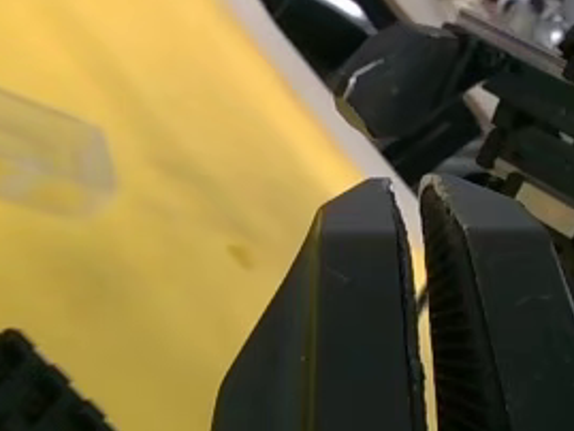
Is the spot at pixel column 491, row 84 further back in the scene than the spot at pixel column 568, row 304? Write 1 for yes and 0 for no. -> 1
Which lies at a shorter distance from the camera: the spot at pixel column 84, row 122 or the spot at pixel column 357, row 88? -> The spot at pixel column 357, row 88.
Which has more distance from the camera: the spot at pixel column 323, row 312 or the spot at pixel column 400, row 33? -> The spot at pixel column 400, row 33.
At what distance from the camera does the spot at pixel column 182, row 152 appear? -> 17.1 inches.
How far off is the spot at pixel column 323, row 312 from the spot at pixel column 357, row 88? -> 5.0 inches.
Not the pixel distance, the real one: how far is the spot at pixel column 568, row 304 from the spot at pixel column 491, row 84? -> 6.8 inches.
